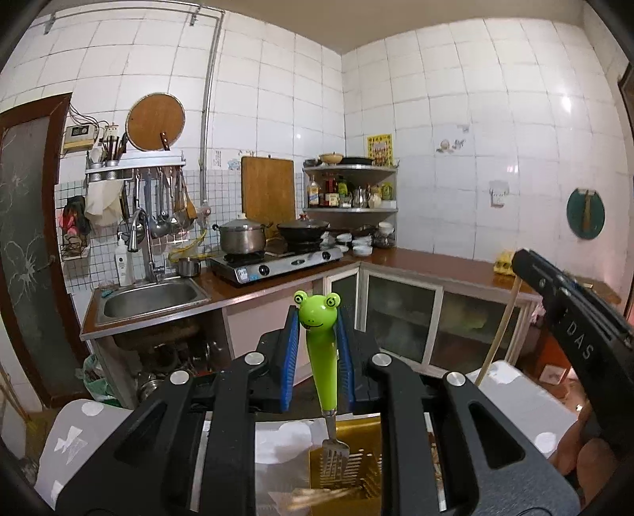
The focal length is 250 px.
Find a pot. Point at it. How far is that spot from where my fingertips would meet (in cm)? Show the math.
Where the fingertips would meet: at (316, 317), depth ≈ 13.1 cm
Pot: at (241, 235), depth ≈ 116.3 cm
Forward = object depth − fingertip depth = 116.3 − 13.1 = 103.2 cm
Right of the fingertips ≈ -37.3 cm
Down from the fingertips ≈ -12.1 cm
Distance = √(forward² + right² + down²) = √(103.2² + (-37.3)² + (-12.1)²) = 110.4 cm
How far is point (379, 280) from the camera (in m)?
1.480
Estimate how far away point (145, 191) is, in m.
1.049
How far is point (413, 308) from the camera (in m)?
1.333
